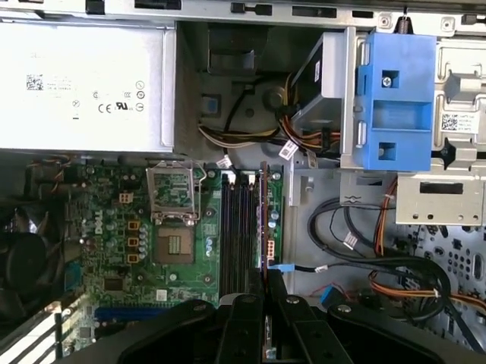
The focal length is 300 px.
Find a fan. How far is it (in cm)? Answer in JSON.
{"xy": [31, 254], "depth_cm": 23.7}
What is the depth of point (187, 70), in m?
0.235
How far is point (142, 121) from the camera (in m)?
0.187
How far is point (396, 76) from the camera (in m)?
0.182
